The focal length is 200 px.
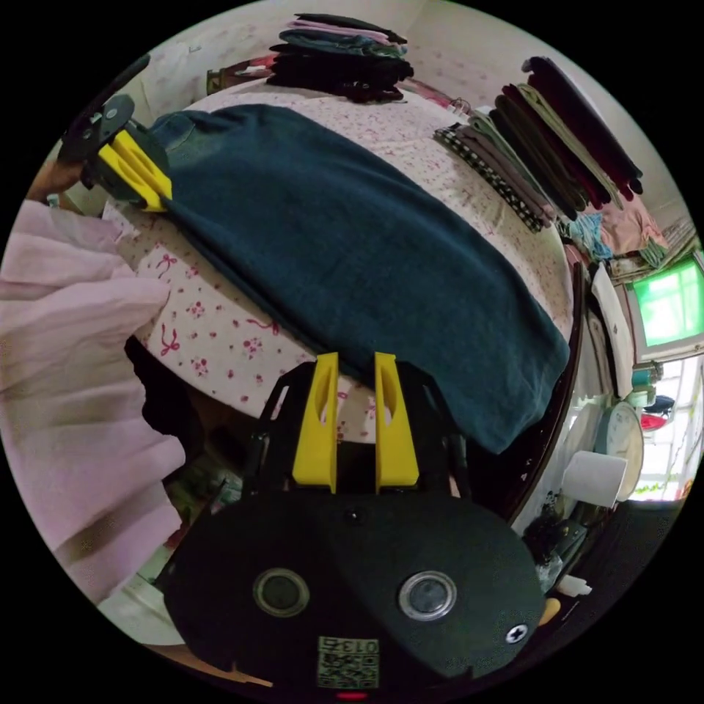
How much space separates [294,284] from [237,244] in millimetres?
79

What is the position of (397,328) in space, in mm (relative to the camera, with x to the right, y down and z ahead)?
(50, -32, 211)

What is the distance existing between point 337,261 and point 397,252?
0.235ft

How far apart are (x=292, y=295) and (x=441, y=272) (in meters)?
0.178

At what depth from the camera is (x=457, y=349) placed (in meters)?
0.223

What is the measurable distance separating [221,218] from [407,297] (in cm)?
23.4

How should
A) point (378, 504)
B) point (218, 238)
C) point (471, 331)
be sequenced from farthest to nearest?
point (471, 331) → point (218, 238) → point (378, 504)

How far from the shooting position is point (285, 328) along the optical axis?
19.7 cm

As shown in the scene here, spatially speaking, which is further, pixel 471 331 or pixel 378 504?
pixel 471 331

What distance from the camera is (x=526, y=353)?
0.251 m

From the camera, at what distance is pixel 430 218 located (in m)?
0.230

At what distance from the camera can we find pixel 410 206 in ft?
0.736

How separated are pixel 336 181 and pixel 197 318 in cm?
23.4

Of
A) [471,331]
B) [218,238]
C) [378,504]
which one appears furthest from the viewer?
[471,331]

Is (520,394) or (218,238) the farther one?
(520,394)

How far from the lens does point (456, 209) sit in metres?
0.282

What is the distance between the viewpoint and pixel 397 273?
0.214 m

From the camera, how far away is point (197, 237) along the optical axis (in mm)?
168

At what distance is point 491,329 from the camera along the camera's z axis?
238mm

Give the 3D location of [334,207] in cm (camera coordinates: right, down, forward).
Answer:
(-1.8, -17.4, 19.9)

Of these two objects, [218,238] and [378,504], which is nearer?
[378,504]

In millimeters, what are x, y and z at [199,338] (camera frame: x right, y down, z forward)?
(-154, -20, 176)

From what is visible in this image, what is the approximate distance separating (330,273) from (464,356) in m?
0.182
